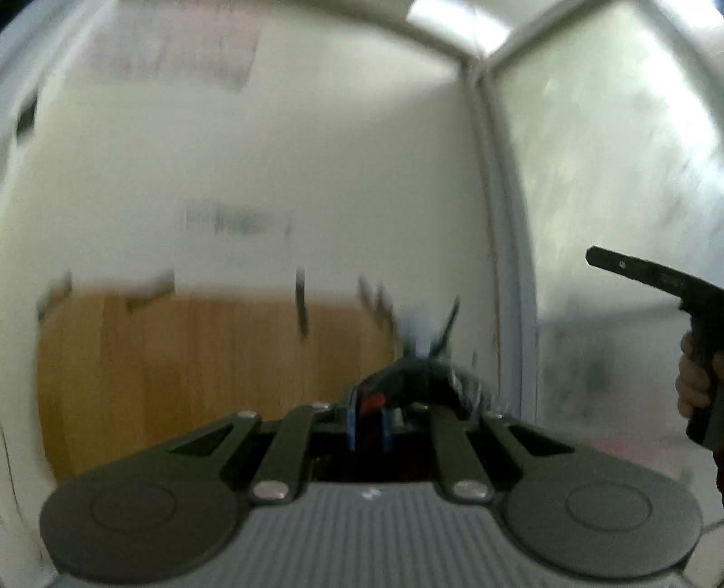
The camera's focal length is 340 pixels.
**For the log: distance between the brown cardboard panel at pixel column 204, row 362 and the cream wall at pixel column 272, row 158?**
about 0.475 m

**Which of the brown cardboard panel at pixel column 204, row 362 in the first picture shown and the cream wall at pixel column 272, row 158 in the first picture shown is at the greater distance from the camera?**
the cream wall

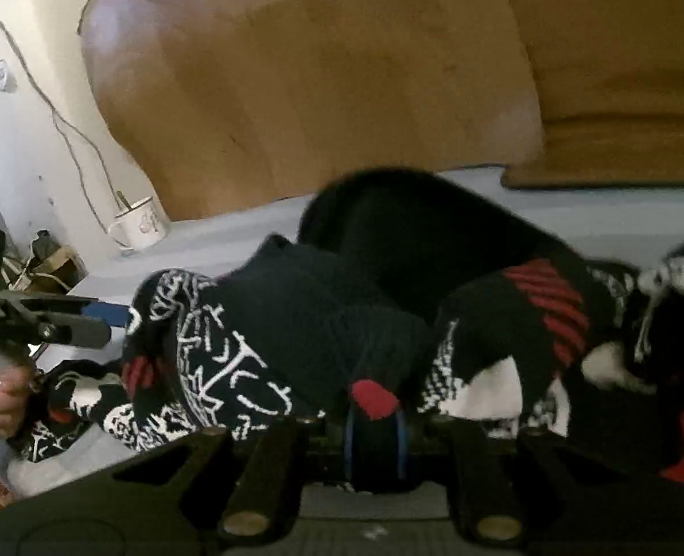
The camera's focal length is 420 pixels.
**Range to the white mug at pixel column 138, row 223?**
about 0.764 m

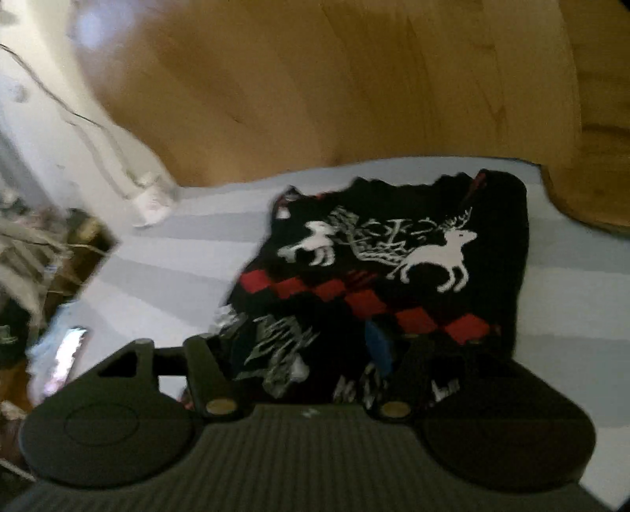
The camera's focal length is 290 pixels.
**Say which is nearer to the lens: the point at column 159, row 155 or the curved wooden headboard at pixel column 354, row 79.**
the curved wooden headboard at pixel column 354, row 79

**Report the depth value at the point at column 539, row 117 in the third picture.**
about 0.215 m

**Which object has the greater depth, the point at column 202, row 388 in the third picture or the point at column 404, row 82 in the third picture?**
the point at column 404, row 82 in the third picture

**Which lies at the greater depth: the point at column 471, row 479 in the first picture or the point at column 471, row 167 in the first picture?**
the point at column 471, row 167 in the first picture

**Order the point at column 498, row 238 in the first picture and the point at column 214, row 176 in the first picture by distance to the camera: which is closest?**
the point at column 214, row 176 in the first picture

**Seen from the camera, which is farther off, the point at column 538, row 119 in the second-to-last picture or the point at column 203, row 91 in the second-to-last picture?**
the point at column 203, row 91 in the second-to-last picture

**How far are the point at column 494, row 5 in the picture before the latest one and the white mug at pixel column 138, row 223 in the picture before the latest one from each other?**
about 0.706 m

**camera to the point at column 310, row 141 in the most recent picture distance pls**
about 0.389 m

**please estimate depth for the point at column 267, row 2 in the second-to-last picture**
about 0.554 m

